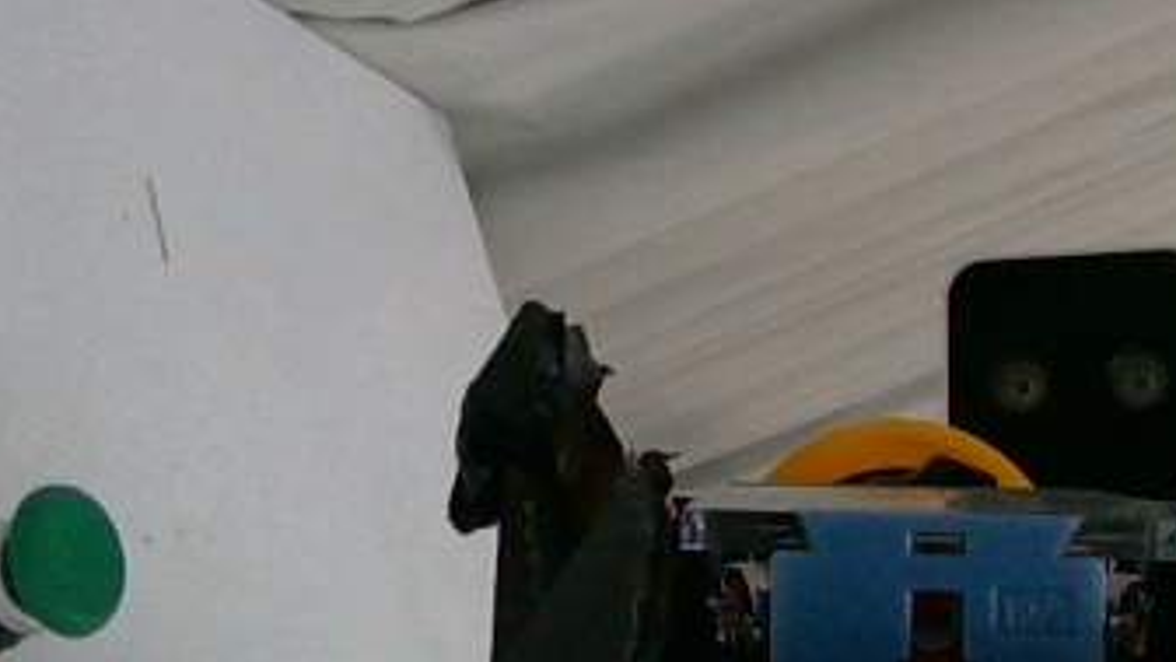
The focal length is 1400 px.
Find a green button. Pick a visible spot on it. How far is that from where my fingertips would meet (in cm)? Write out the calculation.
Where the fingertips would meet: at (899, 480), depth ~ 10.2 cm
Green button: at (57, 551), depth ~ 34.0 cm
Ahead = object depth - fingertip depth = 34.0 - 10.2 = 23.8 cm
Right of the fingertips ~ -18.5 cm
Down from the fingertips ~ 6.8 cm
Distance = sqrt(ahead**2 + right**2 + down**2) = sqrt(23.8**2 + (-18.5)**2 + 6.8**2) = 30.9 cm
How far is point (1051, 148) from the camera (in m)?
1.040
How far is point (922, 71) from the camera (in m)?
0.911
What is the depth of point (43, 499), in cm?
34.1
